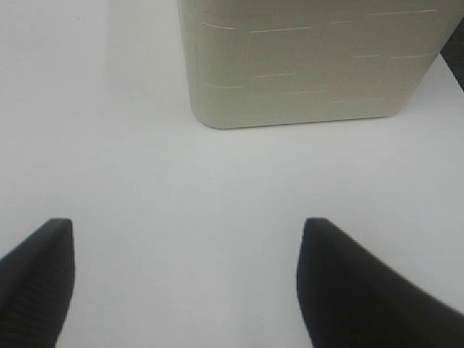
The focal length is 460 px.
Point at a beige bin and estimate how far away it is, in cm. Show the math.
Position in the image: (311, 36)
Edges: (180, 26), (456, 26)
Apparent size = 456 − 180 = 276 px
True size ≈ 20.9 cm
Distance from the camera = focal length × true size ÷ apparent size = 460 × 20.9 ÷ 276 = 34.8 cm
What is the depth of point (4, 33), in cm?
56.0
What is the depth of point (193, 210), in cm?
40.7
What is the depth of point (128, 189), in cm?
42.1
